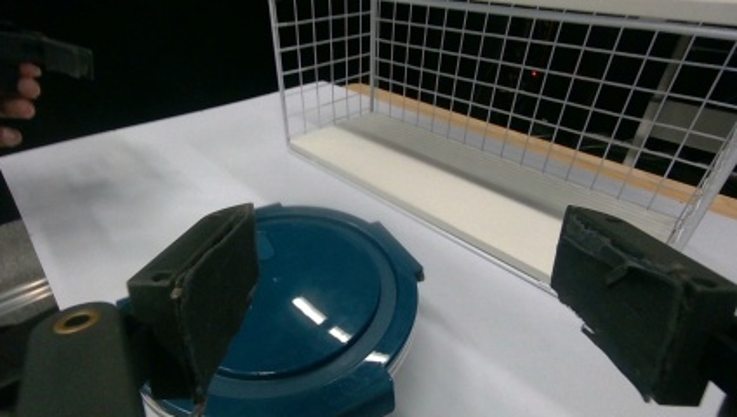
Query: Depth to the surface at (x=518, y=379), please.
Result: 230 mm
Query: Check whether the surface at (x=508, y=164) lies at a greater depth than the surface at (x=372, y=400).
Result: Yes
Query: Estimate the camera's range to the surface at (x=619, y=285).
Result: 73 mm
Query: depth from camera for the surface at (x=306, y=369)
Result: 163 mm
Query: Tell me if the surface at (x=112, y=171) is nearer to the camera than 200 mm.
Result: No
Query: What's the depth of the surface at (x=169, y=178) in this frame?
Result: 422 mm
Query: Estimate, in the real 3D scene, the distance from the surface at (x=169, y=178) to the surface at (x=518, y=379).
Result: 394 mm
